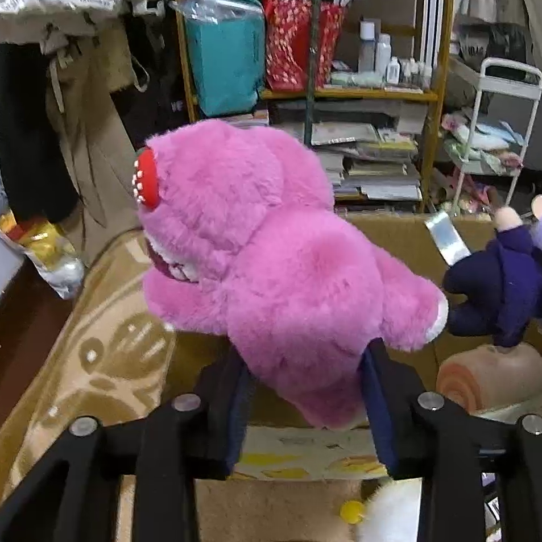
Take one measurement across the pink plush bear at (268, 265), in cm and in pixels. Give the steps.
Real span ≈ 6.0 cm
Endpoints: (208, 334), (333, 193)
Span in the image = √((333 - 208)² + (334 - 193)²) = 188 px
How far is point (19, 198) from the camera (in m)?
0.633
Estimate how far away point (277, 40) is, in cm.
75.9
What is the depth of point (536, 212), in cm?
13.9
